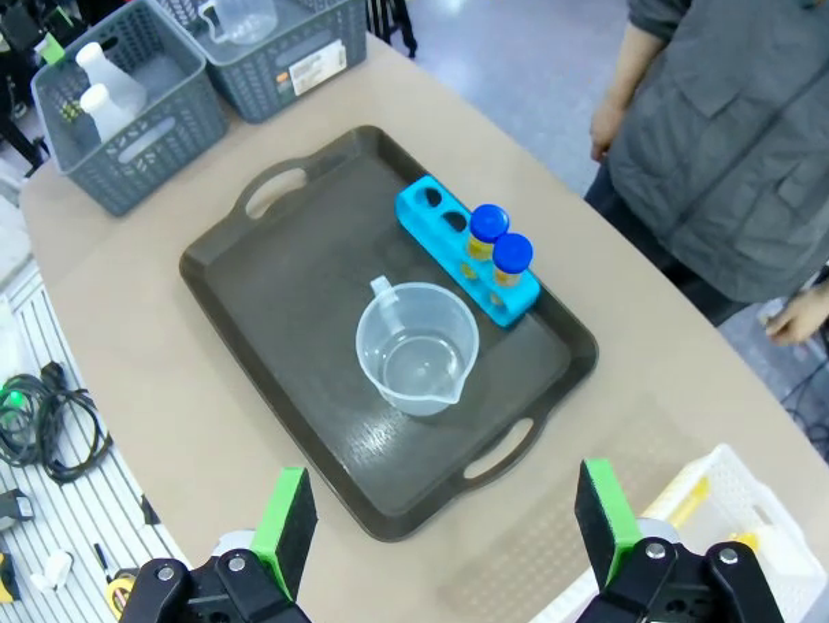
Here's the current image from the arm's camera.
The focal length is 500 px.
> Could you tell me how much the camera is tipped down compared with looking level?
69 degrees.
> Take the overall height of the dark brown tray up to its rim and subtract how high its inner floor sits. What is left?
0.9 inches.
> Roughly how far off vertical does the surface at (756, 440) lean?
90 degrees.
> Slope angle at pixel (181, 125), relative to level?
86 degrees.
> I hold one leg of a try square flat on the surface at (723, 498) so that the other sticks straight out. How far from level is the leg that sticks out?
14 degrees.
